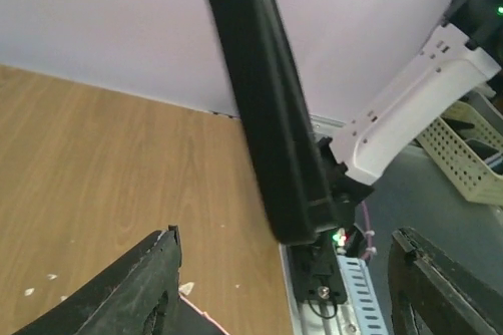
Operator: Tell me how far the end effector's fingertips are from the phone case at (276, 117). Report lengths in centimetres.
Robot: 3.5 centimeters
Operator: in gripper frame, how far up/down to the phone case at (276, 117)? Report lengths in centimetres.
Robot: up: 2.4 centimeters
